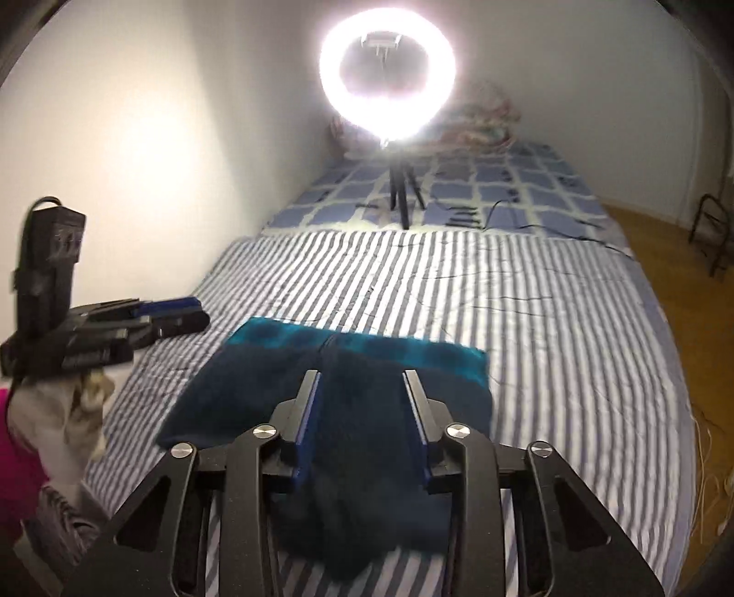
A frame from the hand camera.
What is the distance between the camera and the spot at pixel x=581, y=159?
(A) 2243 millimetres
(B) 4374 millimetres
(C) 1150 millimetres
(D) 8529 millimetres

C

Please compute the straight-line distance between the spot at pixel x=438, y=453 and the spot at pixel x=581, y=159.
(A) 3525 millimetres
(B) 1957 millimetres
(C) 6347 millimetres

B

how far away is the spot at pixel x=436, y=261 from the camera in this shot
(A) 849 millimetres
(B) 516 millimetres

B

